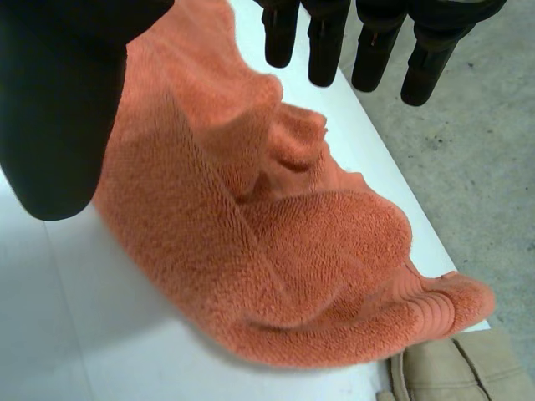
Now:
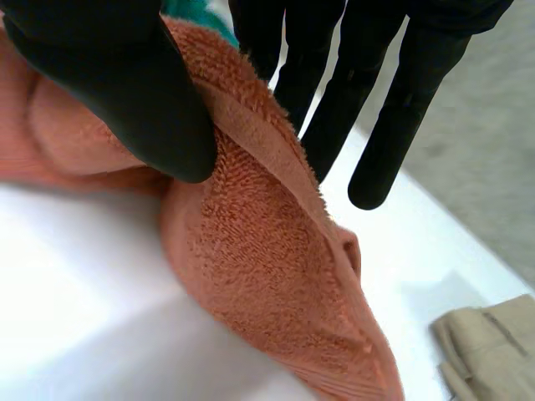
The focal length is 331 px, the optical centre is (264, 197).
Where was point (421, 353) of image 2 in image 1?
[359, 372]
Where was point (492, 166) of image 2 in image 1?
[493, 179]
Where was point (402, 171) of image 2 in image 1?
[392, 157]
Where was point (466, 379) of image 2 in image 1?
out of view
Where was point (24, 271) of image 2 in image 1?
out of view
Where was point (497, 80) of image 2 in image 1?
out of view
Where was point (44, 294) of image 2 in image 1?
out of view
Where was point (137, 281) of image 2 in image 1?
out of view
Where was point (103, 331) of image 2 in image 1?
out of view
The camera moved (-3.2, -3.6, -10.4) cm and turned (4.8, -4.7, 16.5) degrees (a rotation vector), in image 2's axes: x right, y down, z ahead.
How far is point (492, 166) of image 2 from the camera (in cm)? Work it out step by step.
In image 1: (493, 179)
Lens distortion: small
With the camera's turn undone = (493, 179) rotated by (-4.8, 4.7, -16.5) degrees = (521, 134)
Disparity in y = 134 - 166 = -32 px
Pixels from centre = 134 - 197 = -63 px
Depth = (focal length * move down - pixels from centre * move ahead) / disparity = (331 * (-3.6) - (-63) * (-10.4)) / (-32) = (-1191.6 - 655.2) / (-32) = -1846.8 / (-32) = 57.7 cm
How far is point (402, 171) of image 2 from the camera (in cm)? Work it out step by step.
In image 1: (392, 157)
Lens distortion: small
With the camera's turn undone = (392, 157) rotated by (-4.8, 4.7, -16.5) degrees = (409, 144)
Disparity in y = 144 - 171 = -27 px
Pixels from centre = 144 - 197 = -53 px
Depth = (focal length * move down - pixels from centre * move ahead) / disparity = (331 * (-3.6) - (-53) * (-10.4)) / (-27) = (-1191.6 - 551.2) / (-27) = -1742.8 / (-27) = 64.5 cm
